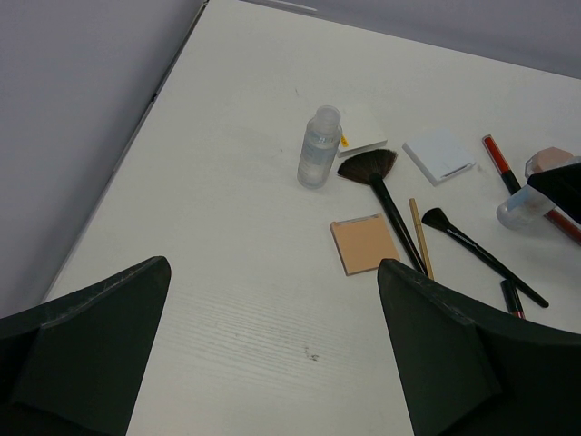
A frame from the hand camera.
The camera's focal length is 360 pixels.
Can you tell how far the long black brush at (x=366, y=168) is from the camera in mm? Number only.
470
How wide must the gripper open to fit around the bottle at (x=323, y=133) in mm? Number only.
37
Report the depth value at the bottle at (x=323, y=133). (in mm) Number only.
372
